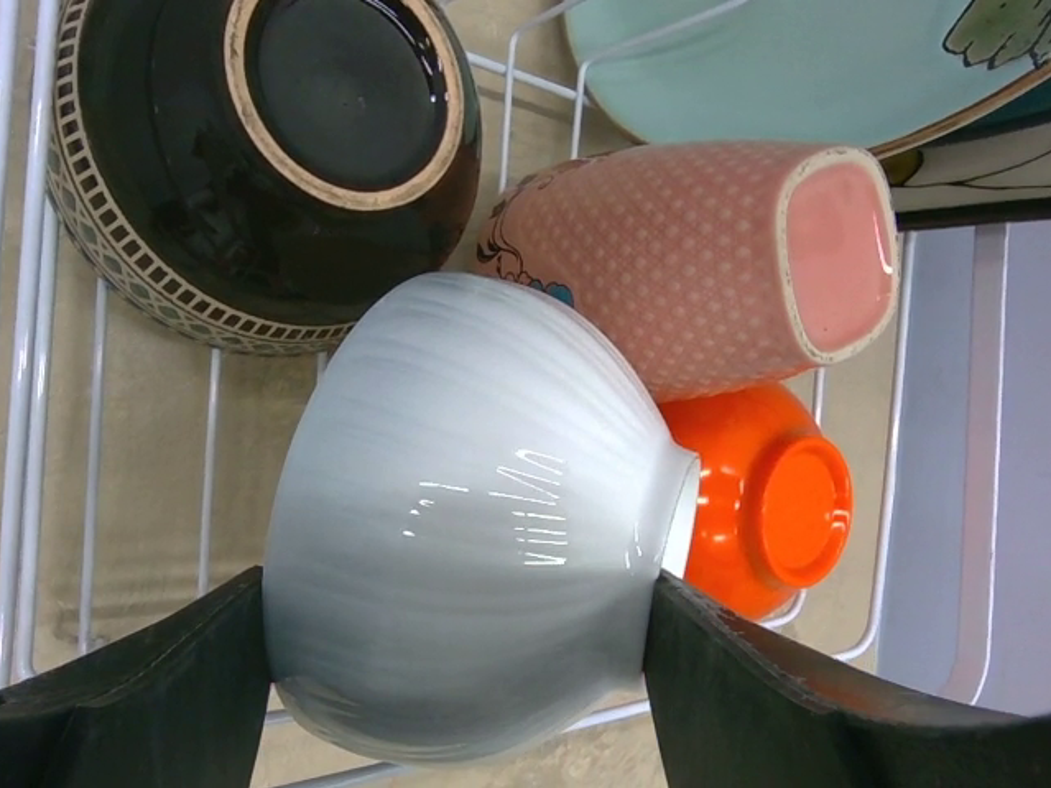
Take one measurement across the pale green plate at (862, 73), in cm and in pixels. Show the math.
True size ≈ 13.8 cm
Edges: (589, 77), (1046, 77)
Apparent size = 1046 - 589 = 457 px
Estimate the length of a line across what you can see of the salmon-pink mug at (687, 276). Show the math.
True size ≈ 6.1 cm
Edges: (682, 145), (693, 395)
Apparent size = sqrt((693 - 682)^2 + (395 - 145)^2) = 250 px
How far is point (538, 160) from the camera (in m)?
0.28
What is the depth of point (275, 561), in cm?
11.9
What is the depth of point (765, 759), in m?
0.09
